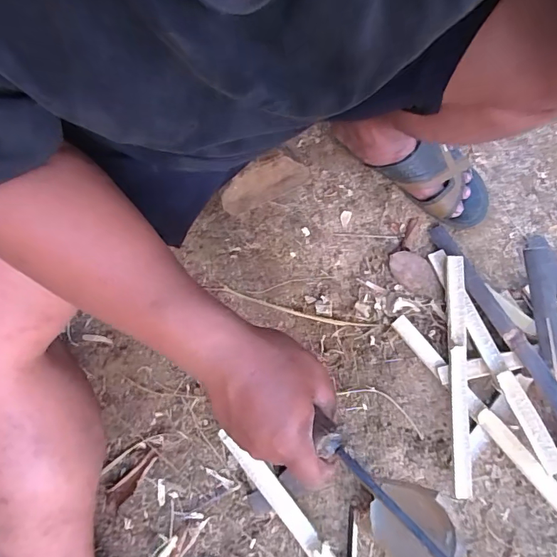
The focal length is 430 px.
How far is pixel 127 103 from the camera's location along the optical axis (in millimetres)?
256

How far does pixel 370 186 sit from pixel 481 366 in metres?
0.314

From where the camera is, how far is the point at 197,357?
31.4cm

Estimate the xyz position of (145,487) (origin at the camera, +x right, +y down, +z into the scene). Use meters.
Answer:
(-0.180, 0.284, 0.608)

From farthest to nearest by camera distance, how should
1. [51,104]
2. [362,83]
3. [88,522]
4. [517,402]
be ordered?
[517,402] → [88,522] → [362,83] → [51,104]

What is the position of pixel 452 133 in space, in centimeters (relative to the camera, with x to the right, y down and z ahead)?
(16.9, -14.1, 40.8)

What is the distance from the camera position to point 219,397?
0.320m

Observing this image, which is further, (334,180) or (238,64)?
(334,180)

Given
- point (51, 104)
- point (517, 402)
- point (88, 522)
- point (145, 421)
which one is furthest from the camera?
point (145, 421)

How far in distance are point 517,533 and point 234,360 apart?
0.531 metres

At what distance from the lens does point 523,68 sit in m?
0.298

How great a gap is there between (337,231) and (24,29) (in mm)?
530

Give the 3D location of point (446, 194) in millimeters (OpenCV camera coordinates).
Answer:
(249, -125, 627)

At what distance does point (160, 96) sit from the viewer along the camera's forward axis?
0.265 meters

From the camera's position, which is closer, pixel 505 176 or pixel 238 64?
pixel 238 64

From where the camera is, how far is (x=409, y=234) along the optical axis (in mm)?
665

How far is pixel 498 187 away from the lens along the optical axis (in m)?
0.672

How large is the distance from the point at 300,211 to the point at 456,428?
1.253ft

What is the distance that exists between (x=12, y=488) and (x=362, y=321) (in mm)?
460

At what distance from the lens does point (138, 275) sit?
12.27 inches

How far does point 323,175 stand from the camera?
69.2 cm

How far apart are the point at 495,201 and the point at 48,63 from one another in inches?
25.33

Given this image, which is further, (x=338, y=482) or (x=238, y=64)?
(x=338, y=482)
